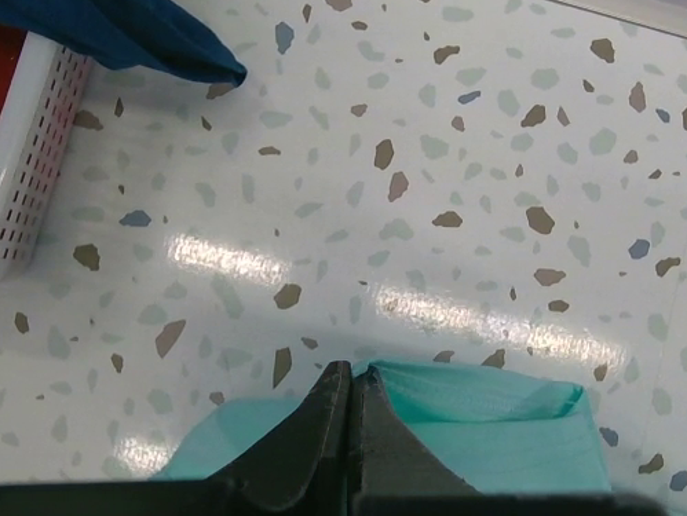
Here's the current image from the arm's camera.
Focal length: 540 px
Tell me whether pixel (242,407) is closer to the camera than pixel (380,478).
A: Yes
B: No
B
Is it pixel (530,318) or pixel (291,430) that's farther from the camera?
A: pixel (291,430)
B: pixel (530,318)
B
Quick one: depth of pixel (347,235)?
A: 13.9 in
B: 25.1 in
A
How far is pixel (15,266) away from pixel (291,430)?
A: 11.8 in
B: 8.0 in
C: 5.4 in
A
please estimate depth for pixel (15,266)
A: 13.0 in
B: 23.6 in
A
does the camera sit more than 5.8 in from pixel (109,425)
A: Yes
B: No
A
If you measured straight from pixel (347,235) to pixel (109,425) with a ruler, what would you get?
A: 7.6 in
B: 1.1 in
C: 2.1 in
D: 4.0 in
A
